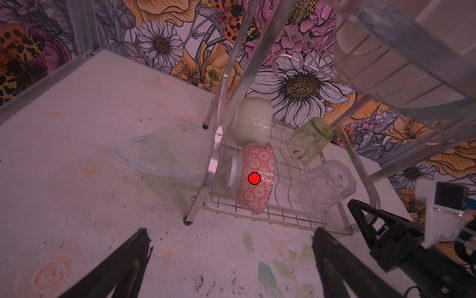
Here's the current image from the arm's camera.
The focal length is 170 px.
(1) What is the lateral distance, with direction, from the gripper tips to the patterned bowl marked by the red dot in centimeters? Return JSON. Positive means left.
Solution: {"left_cm": -3.5}
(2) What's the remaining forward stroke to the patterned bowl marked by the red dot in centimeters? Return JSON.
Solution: {"value_cm": 13.4}
